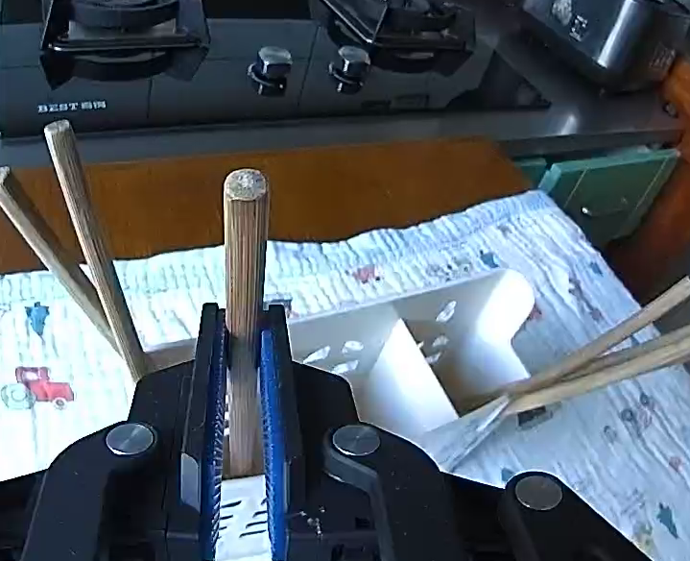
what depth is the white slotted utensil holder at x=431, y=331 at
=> about 302mm
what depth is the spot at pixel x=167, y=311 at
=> about 391mm
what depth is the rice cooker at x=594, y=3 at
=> about 847mm
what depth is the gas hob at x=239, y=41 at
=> about 706mm
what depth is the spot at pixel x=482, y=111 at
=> about 756mm
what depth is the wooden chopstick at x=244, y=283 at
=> about 112mm
